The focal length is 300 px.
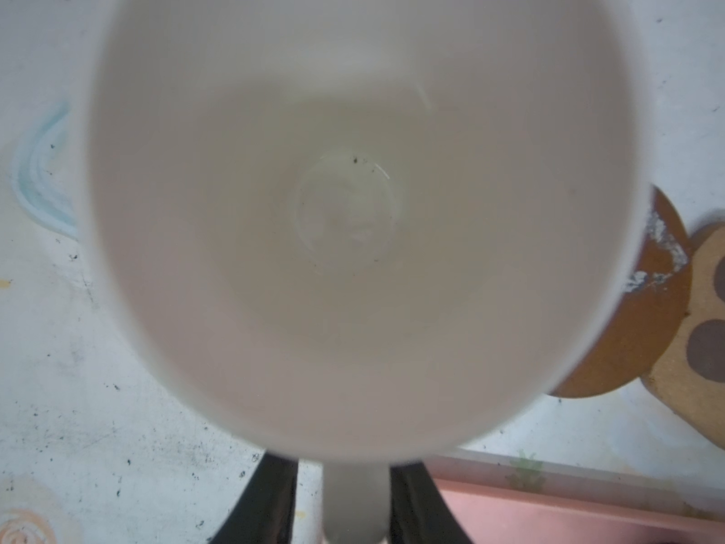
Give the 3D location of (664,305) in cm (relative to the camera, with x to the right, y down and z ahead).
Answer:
(14.8, 1.5, 16.3)

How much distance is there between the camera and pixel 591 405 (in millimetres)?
178

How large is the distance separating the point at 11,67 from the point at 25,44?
13 millimetres

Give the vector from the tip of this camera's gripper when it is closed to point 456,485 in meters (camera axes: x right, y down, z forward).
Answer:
(0.056, 0.055, 0.070)

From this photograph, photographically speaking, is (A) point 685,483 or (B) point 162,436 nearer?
(B) point 162,436

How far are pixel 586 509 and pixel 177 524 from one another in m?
0.217

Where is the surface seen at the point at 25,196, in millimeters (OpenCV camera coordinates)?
(-167, -35, 138)

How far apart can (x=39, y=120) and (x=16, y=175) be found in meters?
0.028

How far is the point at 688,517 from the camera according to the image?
19.1 cm

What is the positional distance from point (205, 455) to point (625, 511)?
0.224 metres

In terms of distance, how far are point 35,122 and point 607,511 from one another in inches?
13.53

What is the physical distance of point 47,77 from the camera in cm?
13.4

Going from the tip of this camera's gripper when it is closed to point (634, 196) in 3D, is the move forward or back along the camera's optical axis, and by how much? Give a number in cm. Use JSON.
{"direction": "back", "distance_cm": 4.9}

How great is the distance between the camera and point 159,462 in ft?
0.523

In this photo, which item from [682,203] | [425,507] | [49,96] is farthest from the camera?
[682,203]

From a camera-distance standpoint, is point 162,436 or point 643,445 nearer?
point 162,436

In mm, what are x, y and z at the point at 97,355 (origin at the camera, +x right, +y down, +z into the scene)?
(-138, 40, 150)

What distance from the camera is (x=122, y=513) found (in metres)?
0.160

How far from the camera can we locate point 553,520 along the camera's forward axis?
0.180 m

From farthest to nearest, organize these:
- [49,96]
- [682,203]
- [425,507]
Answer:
[682,203]
[49,96]
[425,507]

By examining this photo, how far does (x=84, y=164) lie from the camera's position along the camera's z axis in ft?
0.126

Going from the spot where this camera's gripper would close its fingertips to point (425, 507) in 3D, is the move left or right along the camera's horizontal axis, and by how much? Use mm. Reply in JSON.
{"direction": "right", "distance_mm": 20}

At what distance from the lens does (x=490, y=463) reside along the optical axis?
17.6 cm

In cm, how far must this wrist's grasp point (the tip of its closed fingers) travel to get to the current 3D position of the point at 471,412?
5.9

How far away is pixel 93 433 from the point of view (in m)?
0.154

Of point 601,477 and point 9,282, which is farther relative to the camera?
point 601,477

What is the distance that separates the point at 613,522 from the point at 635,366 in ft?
0.281
